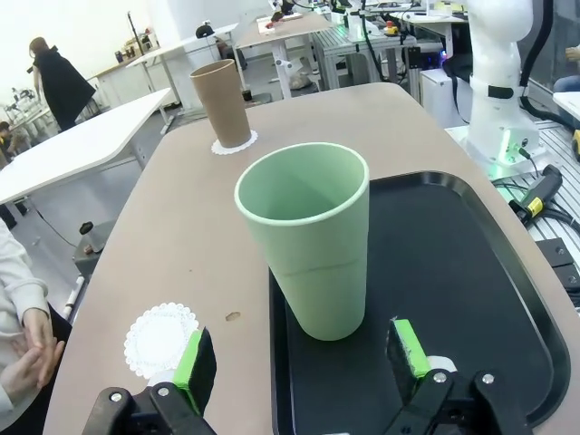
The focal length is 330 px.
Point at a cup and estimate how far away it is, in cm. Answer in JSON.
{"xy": [308, 240], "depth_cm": 18.4}
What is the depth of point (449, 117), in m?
1.796
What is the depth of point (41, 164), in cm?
102.9
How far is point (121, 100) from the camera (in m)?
3.641
